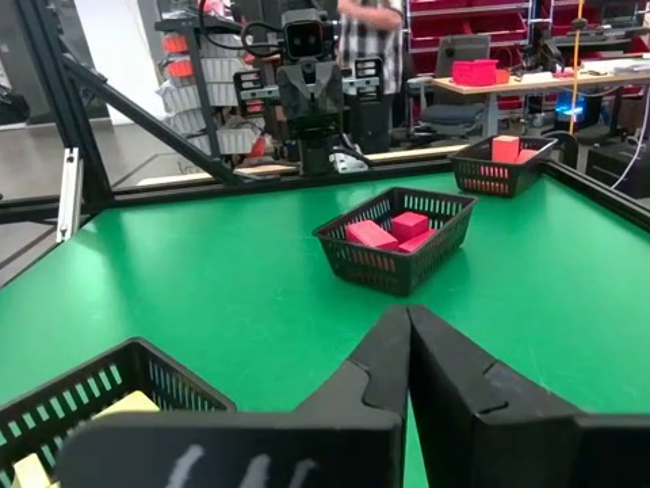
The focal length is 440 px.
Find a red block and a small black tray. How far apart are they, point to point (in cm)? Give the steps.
Red block: at (367, 235), depth ≈ 42.2 cm
Small black tray: at (392, 271), depth ≈ 39.1 cm
Gap across the image ≈ 4.0 cm
Depth gap = 42.2 - 39.1 = 3.1 cm
Total distance = √(gap across the image² + depth gap²) = √(4.0² + 3.1²) = 5.1 cm
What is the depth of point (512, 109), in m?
3.062
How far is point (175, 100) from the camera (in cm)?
265.4
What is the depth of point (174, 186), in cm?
75.2
